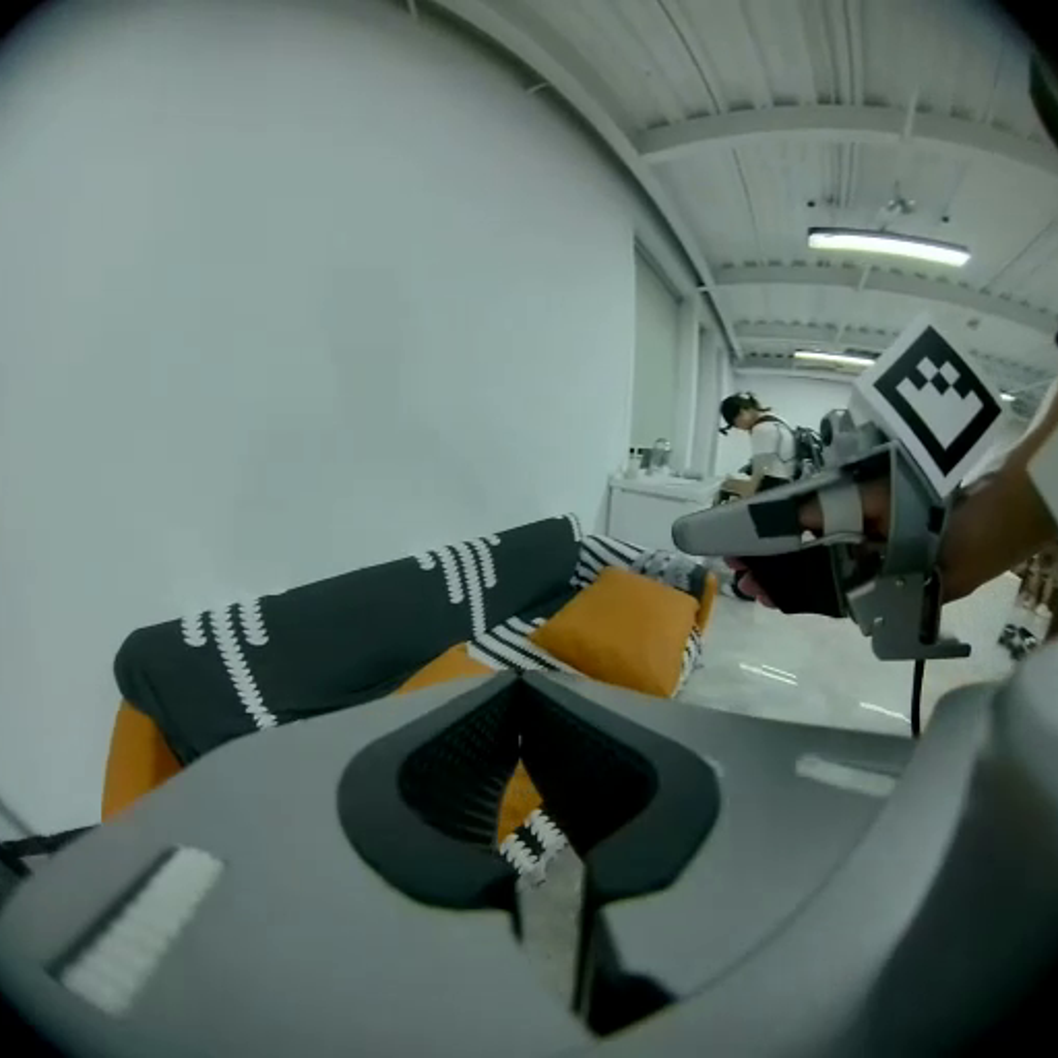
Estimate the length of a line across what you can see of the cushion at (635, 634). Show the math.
Real size ≈ 34.8 cm
Edges: (566, 606), (683, 653)
Apparent size = √((683 - 566)² + (653 - 606)²) = 126 px
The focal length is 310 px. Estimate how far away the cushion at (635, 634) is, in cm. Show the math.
Depth = focal length · real size / apparent size = 310 · 34.8 / 126 = 85.6 cm
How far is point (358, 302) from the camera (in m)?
0.60
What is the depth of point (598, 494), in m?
1.59
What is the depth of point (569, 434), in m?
1.31
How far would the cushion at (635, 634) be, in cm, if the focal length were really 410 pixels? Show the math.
Depth = focal length · real size / apparent size = 410 · 34.8 / 126 = 113.2 cm
